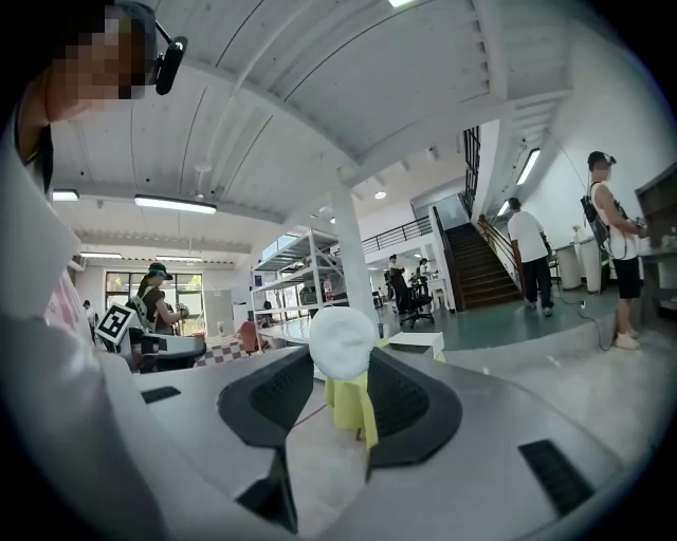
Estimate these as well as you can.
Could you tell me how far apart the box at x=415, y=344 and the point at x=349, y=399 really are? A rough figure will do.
40 cm
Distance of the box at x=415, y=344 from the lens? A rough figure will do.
71 cm
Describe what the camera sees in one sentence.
A fisheye view of a bright workshop with several people standing around, metal shelving, and black gripper jaws in front near a white rounded object and something yellow.
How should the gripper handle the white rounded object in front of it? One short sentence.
Center it between the two black jaws and close gently so it isn't squashed or pushed away.
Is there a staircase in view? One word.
Yes
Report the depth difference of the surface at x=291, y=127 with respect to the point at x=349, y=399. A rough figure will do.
84 cm
